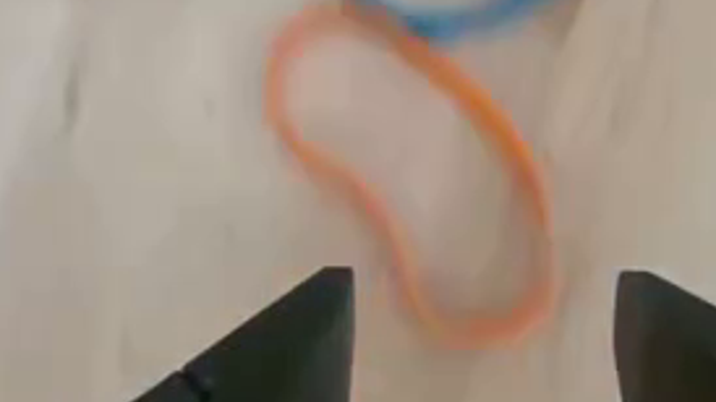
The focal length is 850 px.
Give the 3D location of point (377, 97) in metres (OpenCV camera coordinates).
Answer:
(0.004, -0.020, 0.163)

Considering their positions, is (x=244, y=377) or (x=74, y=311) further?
(x=74, y=311)

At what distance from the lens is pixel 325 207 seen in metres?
0.161

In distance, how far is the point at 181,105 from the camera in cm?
15.9

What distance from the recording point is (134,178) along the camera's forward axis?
0.158 meters

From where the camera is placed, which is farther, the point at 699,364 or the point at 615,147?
the point at 615,147

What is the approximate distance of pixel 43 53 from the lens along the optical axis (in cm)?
15.7

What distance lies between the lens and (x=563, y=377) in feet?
0.543

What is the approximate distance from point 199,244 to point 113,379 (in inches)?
1.11

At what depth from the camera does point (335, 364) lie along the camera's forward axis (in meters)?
0.090

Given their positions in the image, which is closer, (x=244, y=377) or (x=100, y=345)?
(x=244, y=377)

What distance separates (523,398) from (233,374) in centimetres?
10.2

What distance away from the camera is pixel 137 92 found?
158 millimetres

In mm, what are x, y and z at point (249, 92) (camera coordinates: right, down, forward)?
(-20, -21, 160)

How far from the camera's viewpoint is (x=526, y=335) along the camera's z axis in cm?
16.5

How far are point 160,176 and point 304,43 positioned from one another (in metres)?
0.037

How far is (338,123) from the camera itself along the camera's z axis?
162mm

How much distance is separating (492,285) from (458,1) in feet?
0.186

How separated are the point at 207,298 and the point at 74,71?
0.048 metres

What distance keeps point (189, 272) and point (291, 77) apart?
0.041 metres

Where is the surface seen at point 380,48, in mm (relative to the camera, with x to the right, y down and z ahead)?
(5, -30, 163)
